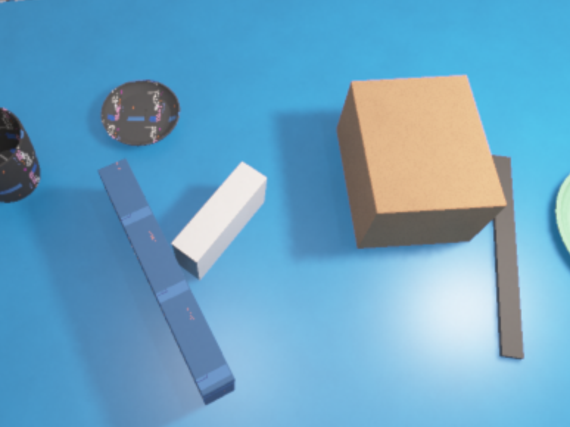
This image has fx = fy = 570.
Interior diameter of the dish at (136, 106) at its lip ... 9.3 centimetres
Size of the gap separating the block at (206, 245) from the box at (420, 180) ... 9.8 centimetres
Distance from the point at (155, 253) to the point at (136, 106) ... 23.8 centimetres
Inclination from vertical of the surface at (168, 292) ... 90 deg
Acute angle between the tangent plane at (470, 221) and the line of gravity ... 0 deg
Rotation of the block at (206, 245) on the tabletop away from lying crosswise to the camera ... 55 deg
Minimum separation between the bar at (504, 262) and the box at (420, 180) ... 2.7 centimetres
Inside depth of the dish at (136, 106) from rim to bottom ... 1.2 centimetres
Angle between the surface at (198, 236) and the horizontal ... 0 deg
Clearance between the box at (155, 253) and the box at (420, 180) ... 19.1 centimetres
